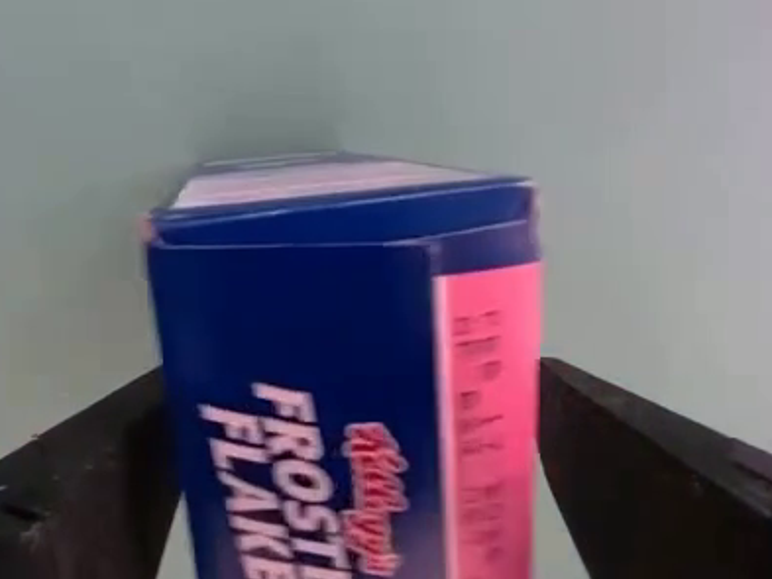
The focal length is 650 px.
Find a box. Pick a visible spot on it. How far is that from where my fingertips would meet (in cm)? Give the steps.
Where the fingertips would meet: at (381, 398), depth ≈ 10.9 cm
Box: at (344, 262), depth ≈ 7.0 cm
Ahead = object depth - fingertip depth = 7.0 - 10.9 = -3.9 cm
Right of the fingertips ≈ -0.8 cm
Down from the fingertips ≈ -2.1 cm
Distance = √(ahead² + right² + down²) = √((-3.9)² + (-0.8)² + (-2.1)²) = 4.5 cm
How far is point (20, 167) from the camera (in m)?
0.184
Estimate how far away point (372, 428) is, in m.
0.075
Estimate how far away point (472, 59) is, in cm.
18.1
